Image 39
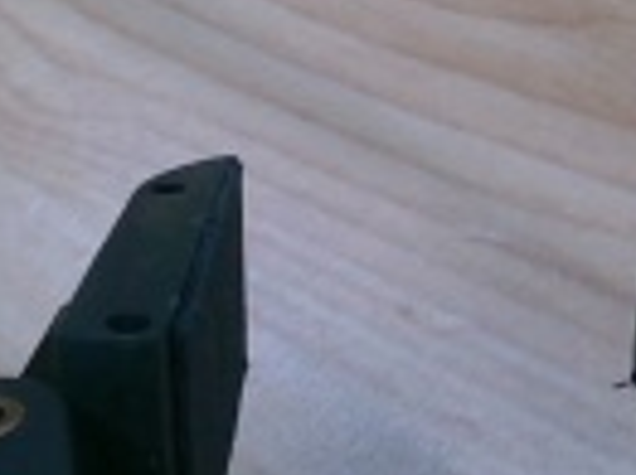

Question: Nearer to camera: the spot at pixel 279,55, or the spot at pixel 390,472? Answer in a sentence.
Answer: The closer one is the spot at pixel 390,472.

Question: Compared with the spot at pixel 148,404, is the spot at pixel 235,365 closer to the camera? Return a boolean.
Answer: false

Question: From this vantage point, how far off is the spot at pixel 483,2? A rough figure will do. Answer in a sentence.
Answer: It's 17 centimeters away.

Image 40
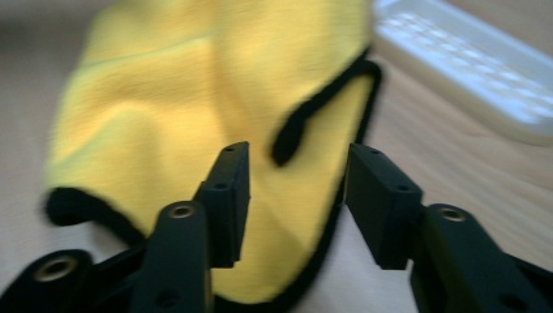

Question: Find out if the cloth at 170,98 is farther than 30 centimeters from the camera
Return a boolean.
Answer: false

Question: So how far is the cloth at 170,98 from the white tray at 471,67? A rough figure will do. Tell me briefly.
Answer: Straight line: 22 centimeters.

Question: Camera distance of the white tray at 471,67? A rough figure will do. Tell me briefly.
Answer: Maybe 21 centimeters.

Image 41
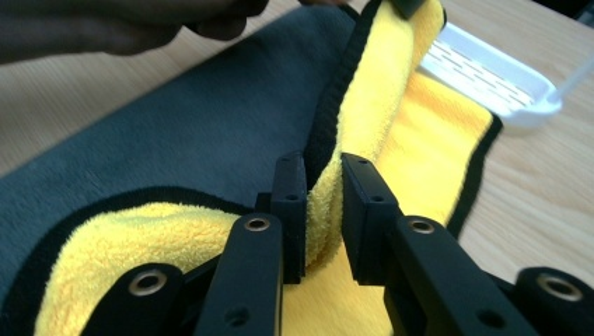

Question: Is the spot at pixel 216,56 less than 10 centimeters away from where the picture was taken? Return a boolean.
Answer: false

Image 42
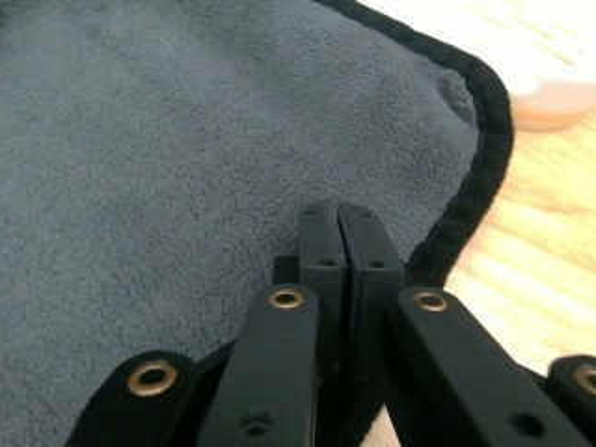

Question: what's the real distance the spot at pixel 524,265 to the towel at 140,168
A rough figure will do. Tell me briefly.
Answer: Approximately 11 centimeters.

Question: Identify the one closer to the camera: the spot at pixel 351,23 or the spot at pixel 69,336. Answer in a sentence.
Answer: The spot at pixel 69,336 is closer.

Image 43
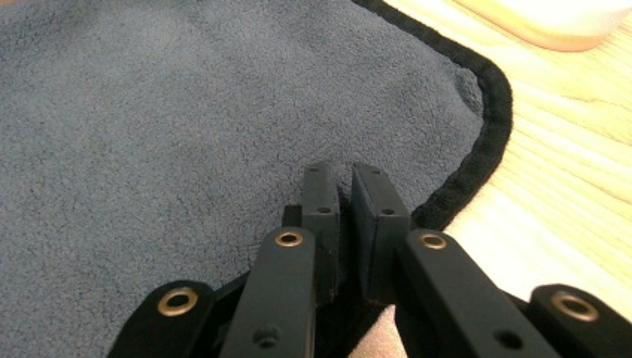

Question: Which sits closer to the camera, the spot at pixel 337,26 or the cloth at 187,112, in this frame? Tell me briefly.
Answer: The cloth at 187,112, by the look of it.

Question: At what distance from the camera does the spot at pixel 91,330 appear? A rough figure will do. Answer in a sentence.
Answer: It's 8 centimeters away.

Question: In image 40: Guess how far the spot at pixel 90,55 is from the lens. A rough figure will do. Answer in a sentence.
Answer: The depth is 21 centimeters.

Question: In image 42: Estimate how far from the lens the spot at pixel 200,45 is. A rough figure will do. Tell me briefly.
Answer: Estimated at 14 centimeters.

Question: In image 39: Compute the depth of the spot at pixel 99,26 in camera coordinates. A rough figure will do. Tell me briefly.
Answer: Approximately 16 centimeters.

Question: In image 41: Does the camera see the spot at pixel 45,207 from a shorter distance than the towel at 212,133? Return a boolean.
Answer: true

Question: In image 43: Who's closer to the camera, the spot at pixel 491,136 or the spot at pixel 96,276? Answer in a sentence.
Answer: The spot at pixel 96,276 sits closer.

